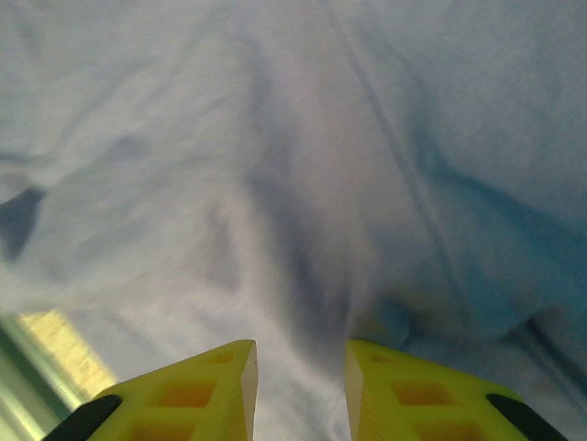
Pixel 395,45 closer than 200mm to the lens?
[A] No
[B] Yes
[B] Yes
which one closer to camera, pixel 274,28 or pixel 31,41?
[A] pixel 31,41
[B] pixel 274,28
[B] pixel 274,28
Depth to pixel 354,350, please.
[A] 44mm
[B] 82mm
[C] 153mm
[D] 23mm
[B] 82mm
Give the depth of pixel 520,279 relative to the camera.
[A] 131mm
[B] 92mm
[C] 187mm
[B] 92mm
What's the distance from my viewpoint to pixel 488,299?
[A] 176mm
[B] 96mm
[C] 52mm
[B] 96mm
